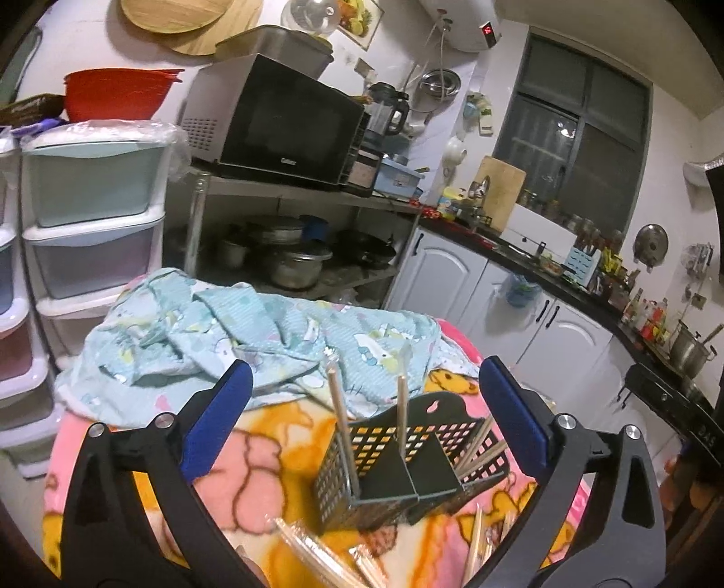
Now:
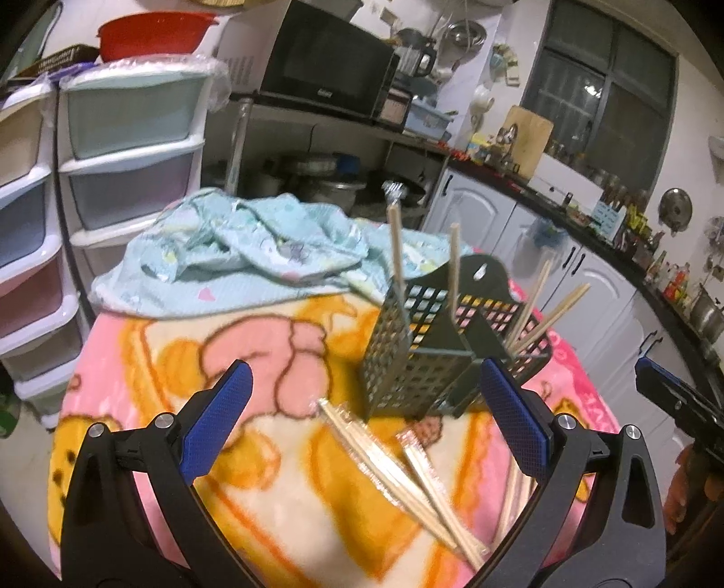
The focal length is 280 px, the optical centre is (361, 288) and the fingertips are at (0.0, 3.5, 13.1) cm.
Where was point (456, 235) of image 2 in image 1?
[405, 385]
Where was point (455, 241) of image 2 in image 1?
[402, 388]
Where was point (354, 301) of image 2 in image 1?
[310, 408]
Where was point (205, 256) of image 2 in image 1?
[158, 366]
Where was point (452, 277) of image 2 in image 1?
[401, 417]
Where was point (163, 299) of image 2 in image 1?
[121, 408]
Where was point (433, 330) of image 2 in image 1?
[381, 462]
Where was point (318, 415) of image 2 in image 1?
[275, 532]
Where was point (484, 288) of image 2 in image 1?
[437, 418]
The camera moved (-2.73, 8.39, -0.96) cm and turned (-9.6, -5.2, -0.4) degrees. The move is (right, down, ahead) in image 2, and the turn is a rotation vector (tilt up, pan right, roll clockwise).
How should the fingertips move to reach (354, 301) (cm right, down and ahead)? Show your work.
In image 1: (310, 408)
Lens distortion: too large to triangulate
Estimated depth ≈ 38.8 cm
Right of the camera = (x - centre x) * depth / focal length = (354 - 361) * 38.8 / 280 = -1.0 cm
Down from the camera = (y - centre y) * depth / focal length = (301 - 288) * 38.8 / 280 = 1.8 cm
From the fingertips = (right, down, depth) - fingertips = (-1.0, 1.8, 38.8) - (0.0, 3.5, 13.1) = (-1.0, -1.7, 25.7) cm
Would closing now pinch that exact spot? no
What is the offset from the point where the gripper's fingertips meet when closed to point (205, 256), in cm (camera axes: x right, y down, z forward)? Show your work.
In image 1: (158, 366)
Lens distortion: too large to triangulate
Estimated depth ≈ 30.4 cm
Right of the camera ≈ -19.1 cm
Down from the camera ≈ -3.9 cm
From the fingertips = (right, down, depth) - fingertips = (-19.1, -3.9, 30.4) - (0.0, 3.5, 13.1) = (-19.1, -7.4, 17.3) cm
Would closing now pinch that exact spot? no
